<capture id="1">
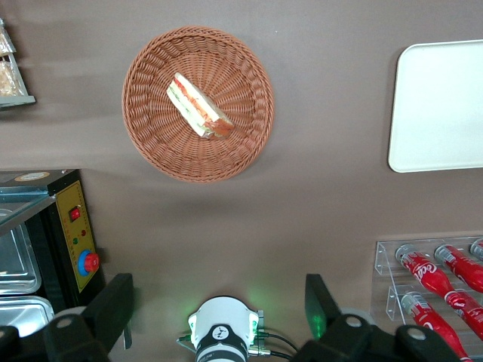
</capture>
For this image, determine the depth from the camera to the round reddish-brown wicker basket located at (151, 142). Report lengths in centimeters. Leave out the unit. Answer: 61.0
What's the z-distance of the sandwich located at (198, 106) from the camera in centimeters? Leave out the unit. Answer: 51.8
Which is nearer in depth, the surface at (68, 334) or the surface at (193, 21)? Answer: surface at (68, 334)
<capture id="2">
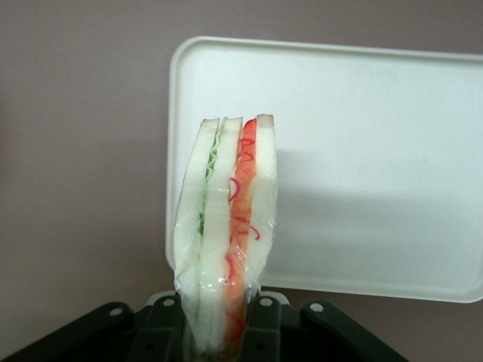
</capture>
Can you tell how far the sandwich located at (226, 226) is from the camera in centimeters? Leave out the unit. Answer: 14.0
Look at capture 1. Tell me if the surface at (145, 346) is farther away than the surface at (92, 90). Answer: Yes.
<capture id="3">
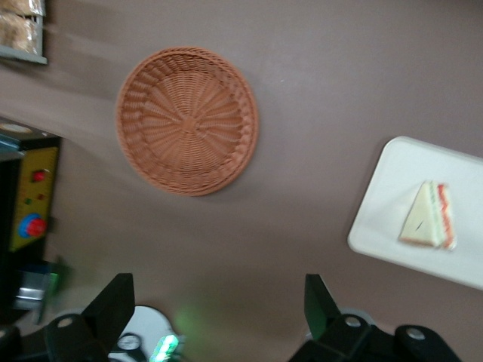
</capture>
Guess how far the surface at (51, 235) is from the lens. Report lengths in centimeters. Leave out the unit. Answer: 73.6
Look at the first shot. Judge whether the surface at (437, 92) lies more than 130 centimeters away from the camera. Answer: No.
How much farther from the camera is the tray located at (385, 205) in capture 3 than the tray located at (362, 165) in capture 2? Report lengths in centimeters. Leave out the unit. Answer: 31.6
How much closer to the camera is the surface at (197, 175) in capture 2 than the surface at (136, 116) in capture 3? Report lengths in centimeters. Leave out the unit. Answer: 46.4
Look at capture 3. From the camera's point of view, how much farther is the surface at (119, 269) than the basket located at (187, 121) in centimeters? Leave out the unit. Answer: 11.1
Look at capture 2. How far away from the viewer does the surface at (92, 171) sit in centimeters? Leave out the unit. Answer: 33.7
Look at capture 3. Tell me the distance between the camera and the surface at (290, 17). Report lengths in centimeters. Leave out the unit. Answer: 57.4
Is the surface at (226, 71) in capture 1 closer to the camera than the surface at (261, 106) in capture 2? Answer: No.
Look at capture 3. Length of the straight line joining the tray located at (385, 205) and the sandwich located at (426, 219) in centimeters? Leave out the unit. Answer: 8.2
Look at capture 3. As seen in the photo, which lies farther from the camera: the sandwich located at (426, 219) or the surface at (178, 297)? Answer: surface at (178, 297)
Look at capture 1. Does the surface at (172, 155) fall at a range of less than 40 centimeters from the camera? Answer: No.
